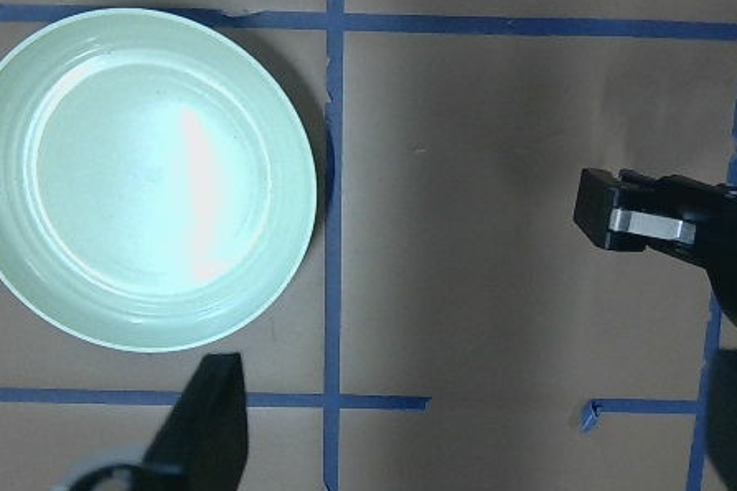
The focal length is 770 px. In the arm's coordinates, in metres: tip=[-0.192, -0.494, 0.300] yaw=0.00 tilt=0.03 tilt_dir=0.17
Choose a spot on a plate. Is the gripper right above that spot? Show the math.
Plate: at (60, 175)
Where the gripper would land: (434, 152)
Offset right in the image ≈ -0.215 m
Offset up in the image ≈ -0.007 m
Image right, in the arm's axes = (cos(yaw), sin(yaw)) = (cos(0.00), sin(0.00)) = (1.000, 0.000)
Image up, in the arm's axes = (-sin(yaw), cos(yaw)) = (0.000, 1.000)
Move = offset right × image right + offset up × image up = -0.215 × (1.000, 0.000) + (-0.007) × (0.000, 1.000) = (-0.215, -0.007) m
New position = tip + move = (-0.192, -0.494) + (-0.215, -0.007) = (-0.407, -0.501) m
Length of the move = √((-0.215)² + (-0.007)²) = 0.215 m
Lined up (within 0.02 m)? 0.215 ≥ 0.02, so no
